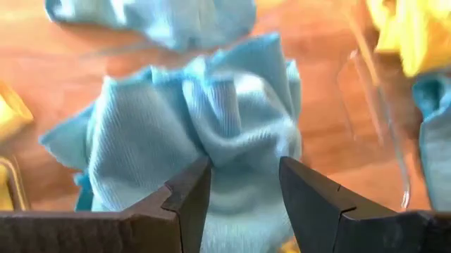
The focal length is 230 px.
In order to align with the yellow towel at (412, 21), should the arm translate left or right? The answer is right.
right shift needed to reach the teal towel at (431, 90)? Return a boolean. True
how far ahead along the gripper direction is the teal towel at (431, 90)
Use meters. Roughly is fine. That'd be 0.18 meters.
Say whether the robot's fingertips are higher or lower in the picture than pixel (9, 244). The robot's fingertips are higher in the picture.
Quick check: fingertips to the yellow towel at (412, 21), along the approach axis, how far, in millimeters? That'd be 167 millimeters.
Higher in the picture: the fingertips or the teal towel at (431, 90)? In the picture, the teal towel at (431, 90) appears higher than the fingertips.
